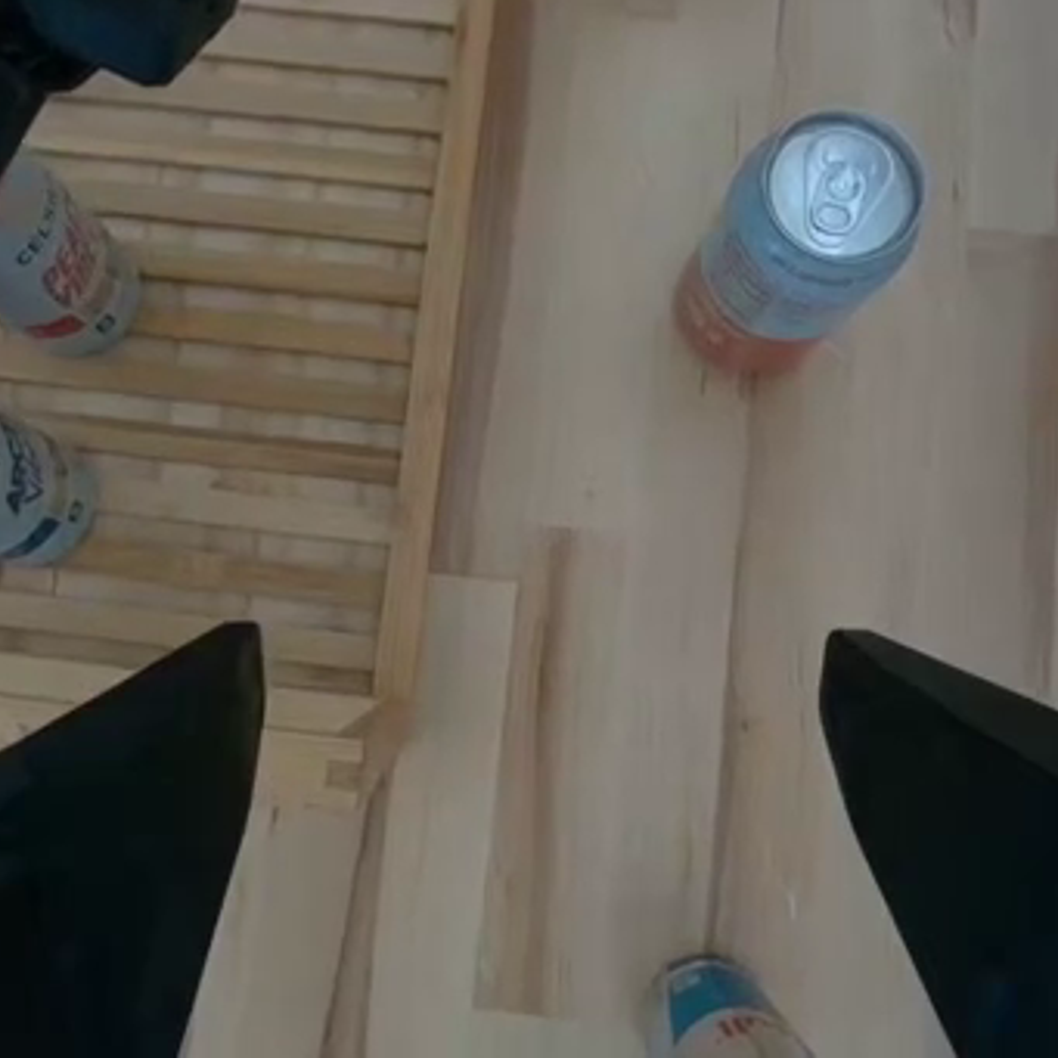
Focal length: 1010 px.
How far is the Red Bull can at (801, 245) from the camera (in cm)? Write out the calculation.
True size ~ 5.8 cm
Endpoints: (737, 181), (857, 302)
Apparent size = sqrt((857 - 737)**2 + (302 - 181)**2) = 170 px
Depth = focal length * true size / apparent size = 1010 * 5.8 / 170 = 34.5 cm
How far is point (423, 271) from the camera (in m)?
0.449
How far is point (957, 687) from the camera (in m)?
0.090
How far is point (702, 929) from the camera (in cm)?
41.4
